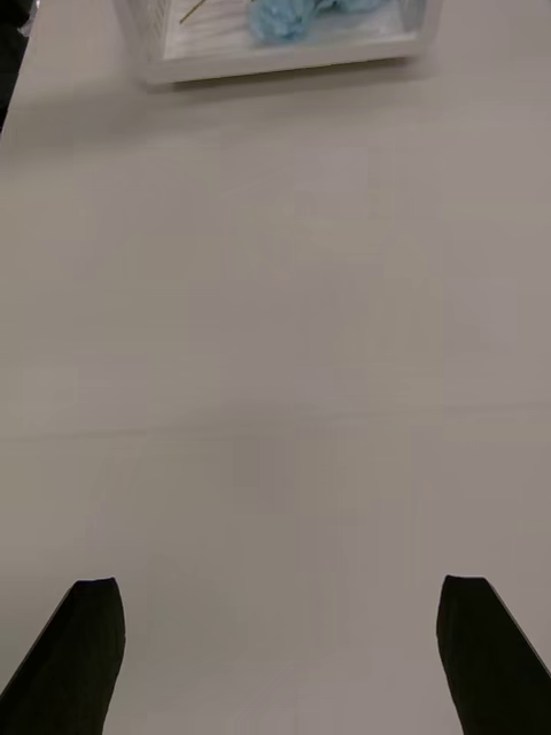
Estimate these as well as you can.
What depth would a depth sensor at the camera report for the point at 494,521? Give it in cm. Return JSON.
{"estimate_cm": 33.5}
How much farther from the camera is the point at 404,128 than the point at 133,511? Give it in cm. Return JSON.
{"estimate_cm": 14.6}
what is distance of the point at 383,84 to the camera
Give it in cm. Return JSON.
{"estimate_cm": 54.7}
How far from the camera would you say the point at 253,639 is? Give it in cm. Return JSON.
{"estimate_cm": 32.1}
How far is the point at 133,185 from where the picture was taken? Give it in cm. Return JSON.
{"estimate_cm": 52.1}
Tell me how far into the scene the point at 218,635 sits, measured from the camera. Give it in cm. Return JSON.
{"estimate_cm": 32.4}
